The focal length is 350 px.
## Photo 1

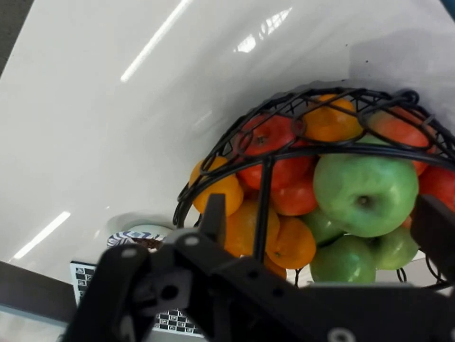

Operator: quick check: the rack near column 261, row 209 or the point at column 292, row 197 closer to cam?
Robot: the rack near column 261, row 209
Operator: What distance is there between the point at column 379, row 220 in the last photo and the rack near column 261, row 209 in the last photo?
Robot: 3.2 inches
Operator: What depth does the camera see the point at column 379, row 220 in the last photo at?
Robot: 8.7 inches
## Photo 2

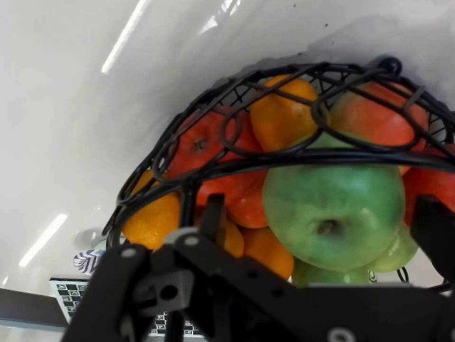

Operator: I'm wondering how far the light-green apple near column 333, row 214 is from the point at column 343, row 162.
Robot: 0.9 inches
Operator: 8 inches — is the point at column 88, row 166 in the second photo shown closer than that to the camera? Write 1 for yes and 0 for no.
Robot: 0
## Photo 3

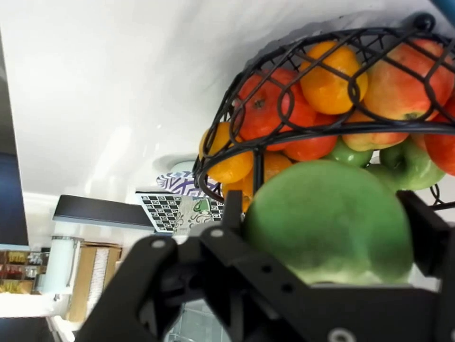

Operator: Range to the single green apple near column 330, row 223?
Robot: 5.0 inches
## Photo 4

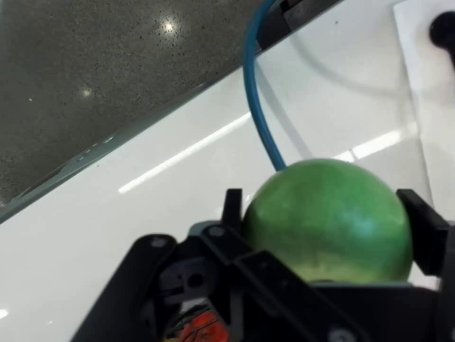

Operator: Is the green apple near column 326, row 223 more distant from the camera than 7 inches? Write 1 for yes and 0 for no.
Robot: 0
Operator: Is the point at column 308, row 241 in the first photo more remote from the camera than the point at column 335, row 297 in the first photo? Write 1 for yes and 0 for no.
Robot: 1
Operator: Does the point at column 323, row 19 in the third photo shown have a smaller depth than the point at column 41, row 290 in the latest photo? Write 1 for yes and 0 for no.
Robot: 1
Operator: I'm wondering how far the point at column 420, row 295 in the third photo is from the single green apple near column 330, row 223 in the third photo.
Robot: 1.7 inches
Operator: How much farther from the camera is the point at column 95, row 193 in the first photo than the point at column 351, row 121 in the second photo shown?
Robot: 12.6 inches
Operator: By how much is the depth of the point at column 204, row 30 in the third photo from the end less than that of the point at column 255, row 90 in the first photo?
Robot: 4.0 inches
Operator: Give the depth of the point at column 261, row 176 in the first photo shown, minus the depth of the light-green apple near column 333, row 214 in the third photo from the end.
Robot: 2.9 inches
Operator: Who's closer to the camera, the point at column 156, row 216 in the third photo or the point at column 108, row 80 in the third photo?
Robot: the point at column 108, row 80 in the third photo
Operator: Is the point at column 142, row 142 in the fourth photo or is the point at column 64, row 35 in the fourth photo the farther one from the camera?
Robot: the point at column 64, row 35 in the fourth photo
